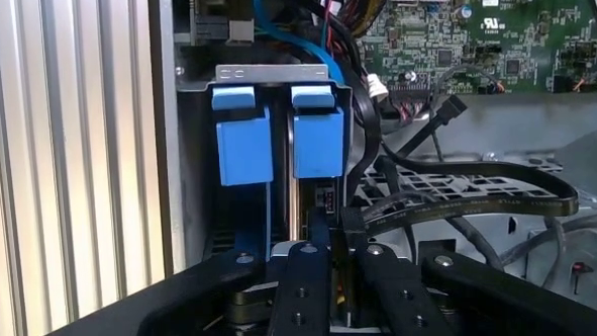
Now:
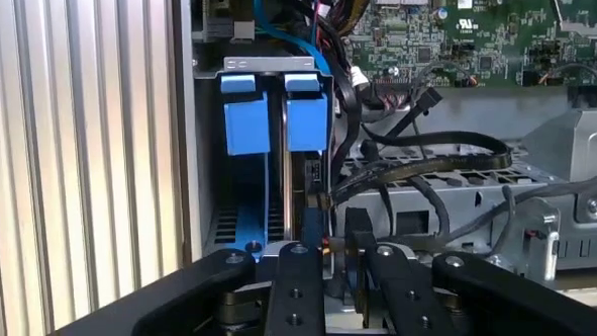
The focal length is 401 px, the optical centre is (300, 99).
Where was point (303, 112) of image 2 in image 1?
[314, 131]
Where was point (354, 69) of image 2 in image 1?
[371, 77]
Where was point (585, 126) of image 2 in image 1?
out of view
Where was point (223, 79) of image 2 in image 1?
[215, 92]
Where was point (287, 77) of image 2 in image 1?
[294, 89]
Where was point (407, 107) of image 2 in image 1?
[425, 116]
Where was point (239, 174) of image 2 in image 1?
[237, 192]
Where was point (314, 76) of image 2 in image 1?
[328, 88]
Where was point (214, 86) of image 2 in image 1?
[204, 100]
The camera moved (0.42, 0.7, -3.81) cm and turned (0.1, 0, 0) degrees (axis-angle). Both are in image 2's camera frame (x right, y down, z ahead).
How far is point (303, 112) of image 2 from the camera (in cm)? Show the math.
In image 1: (314, 131)
Lens distortion: small
Corrected for the turn = (314, 131) rotated by (-0.1, 0, 0) degrees = (314, 132)
Disparity in y = 132 - 112 = 20 px
Pixels from centre = 132 - 99 = 33 px
Depth = (focal length * move down - pixels from centre * move ahead) / disparity = (401 * 0.7 - 33 * (-3.81)) / 20 = (280.7 - (-125.73)) / 20 = 406.43 / 20 = 20.3 cm
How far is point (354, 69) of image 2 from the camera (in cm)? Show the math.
In image 1: (371, 77)
Lens distortion: small
Corrected for the turn = (371, 77) rotated by (-0.1, 0, 0) degrees = (371, 78)
Disparity in x = 371 - 354 = 17 px
Pixels from centre = 371 - 300 = 71 px
Depth = (focal length * move right - pixels from centre * move ahead) / disparity = (401 * 0.42 - 71 * (-3.81)) / 17 = (168.42 - (-270.51)) / 17 = 438.93 / 17 = 25.8 cm
